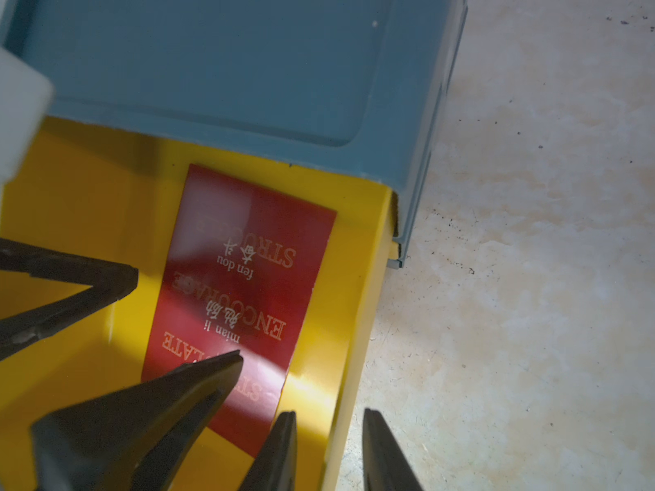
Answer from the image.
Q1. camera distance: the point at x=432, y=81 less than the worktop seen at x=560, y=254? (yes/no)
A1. yes

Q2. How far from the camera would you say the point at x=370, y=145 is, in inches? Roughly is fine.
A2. 3 inches

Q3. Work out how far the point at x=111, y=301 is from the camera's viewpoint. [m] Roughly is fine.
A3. 0.15 metres

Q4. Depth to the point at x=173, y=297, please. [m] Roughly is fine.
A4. 0.17 metres

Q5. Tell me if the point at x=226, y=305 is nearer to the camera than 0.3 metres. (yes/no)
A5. yes

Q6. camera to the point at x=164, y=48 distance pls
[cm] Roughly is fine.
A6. 11 centimetres

